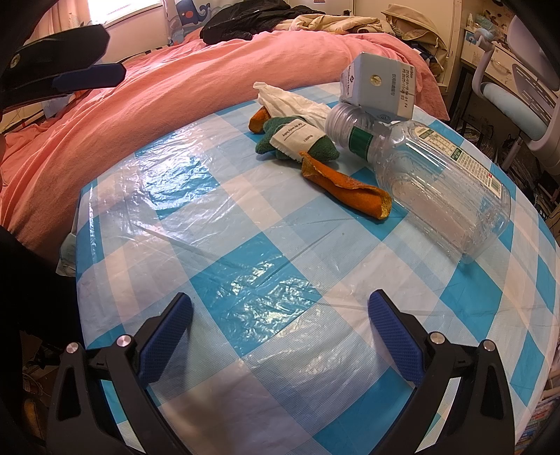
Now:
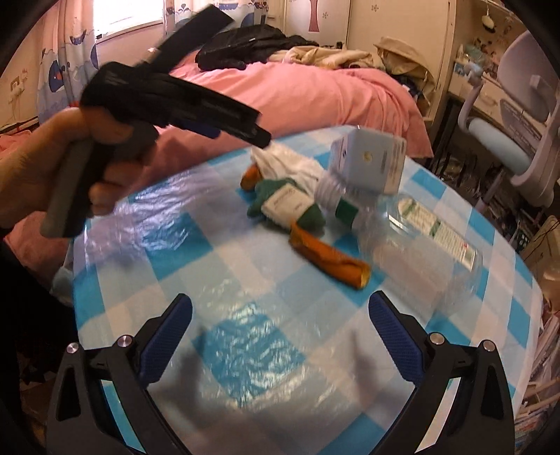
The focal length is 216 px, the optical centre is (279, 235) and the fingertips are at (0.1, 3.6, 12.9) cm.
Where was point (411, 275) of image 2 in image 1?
[435, 208]
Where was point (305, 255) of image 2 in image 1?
[318, 185]
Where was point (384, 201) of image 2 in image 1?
[398, 126]
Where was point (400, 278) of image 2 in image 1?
[424, 214]
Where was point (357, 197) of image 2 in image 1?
[370, 125]
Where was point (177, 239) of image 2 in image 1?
[182, 180]
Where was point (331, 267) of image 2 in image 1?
[347, 195]
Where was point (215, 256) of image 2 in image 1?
[222, 192]
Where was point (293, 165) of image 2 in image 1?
[302, 108]
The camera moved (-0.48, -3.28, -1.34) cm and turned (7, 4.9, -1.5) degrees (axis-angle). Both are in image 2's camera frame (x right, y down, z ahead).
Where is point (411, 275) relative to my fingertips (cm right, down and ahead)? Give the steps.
In image 1: (435, 208)
Lens distortion: too large to triangulate
Depth ≈ 15.0 cm
Right of the camera ≈ 10.7 cm
Down from the camera ≈ 3.3 cm
From the fingertips = (right, down, depth) - fingertips = (10.7, 3.3, 15.0) - (0.1, 3.6, 12.9) = (10.6, -0.3, 2.1) cm
Between the fingers? no
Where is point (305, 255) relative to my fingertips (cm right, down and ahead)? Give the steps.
In image 1: (318, 185)
Lens distortion: small
Corrected for the turn = (318, 185) rotated by (-7, -4.9, 1.5) degrees = (299, 213)
Shift in y = 213 - 255 = -42 px
Pixels from centre = 213 - 235 = -22 px
Depth = (focal length · move down - pixels from centre · move ahead) / shift = (216 · (-3.28) - (-22) · (-1.34)) / (-42) = (-708.48 - 29.48) / (-42) = -737.96 / (-42) = 17.6 cm
Right of the camera = (x - centre x) · depth / focal length = (305 - 279) · 17.6 / 216 = 2.1 cm
Down from the camera = (y - centre y) · depth / focal length = (255 - 235) · 17.6 / 216 = 1.6 cm
From the fingertips = (right, down, depth) - fingertips = (2.1, 1.6, 17.6) - (0.1, 3.6, 12.9) = (2.0, -2.0, 4.7) cm
Between the fingers? no
